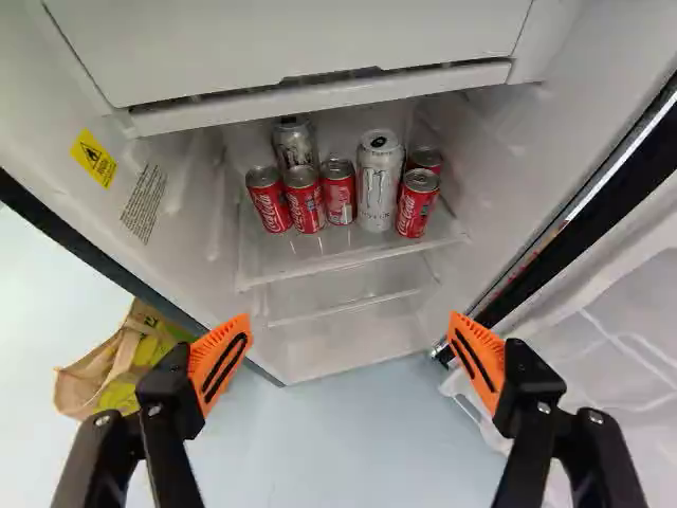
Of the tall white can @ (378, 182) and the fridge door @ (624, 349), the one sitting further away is the tall white can.
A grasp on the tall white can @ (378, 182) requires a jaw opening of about 6.2 centimetres.
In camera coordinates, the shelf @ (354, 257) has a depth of 41.4 centimetres.
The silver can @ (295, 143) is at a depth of 37.5 centimetres.
